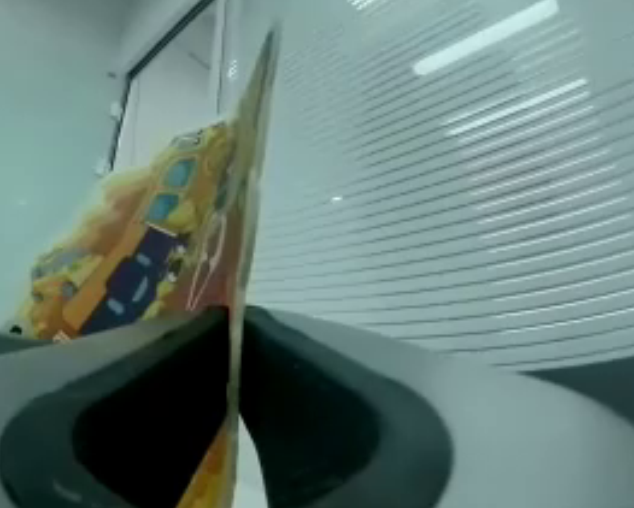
Out of the spot at pixel 517,56 and the spot at pixel 20,374, the one further from the camera is the spot at pixel 517,56.
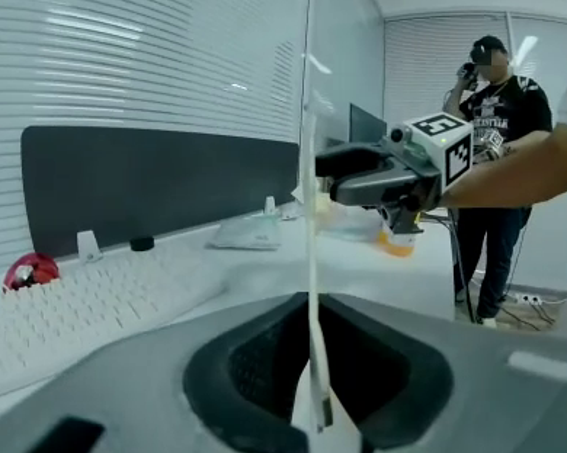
Out of the spot at pixel 240,100 and the spot at pixel 135,294, the one further from the camera is the spot at pixel 240,100.
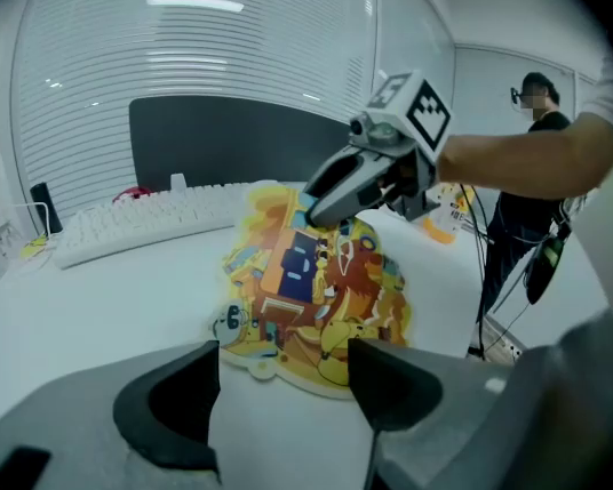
Out of the spot at pixel 132,234 and the spot at pixel 227,375, the one further from the camera is the spot at pixel 132,234.
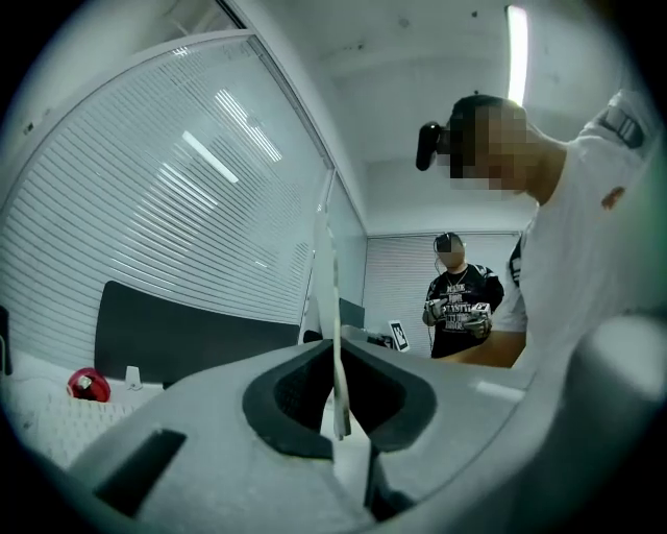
Out of the spot at pixel 379,287 and the spot at pixel 402,178, the one further from the camera is the spot at pixel 402,178.
